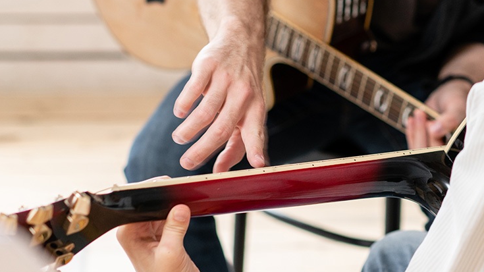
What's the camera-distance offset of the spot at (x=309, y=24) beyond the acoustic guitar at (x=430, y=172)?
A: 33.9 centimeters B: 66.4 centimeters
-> B
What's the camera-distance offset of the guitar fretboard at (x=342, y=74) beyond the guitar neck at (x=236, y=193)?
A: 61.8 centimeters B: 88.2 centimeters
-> A
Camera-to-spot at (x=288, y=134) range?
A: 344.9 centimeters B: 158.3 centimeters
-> B
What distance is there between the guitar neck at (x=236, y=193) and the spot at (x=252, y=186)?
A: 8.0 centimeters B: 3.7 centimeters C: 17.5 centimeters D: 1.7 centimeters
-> D
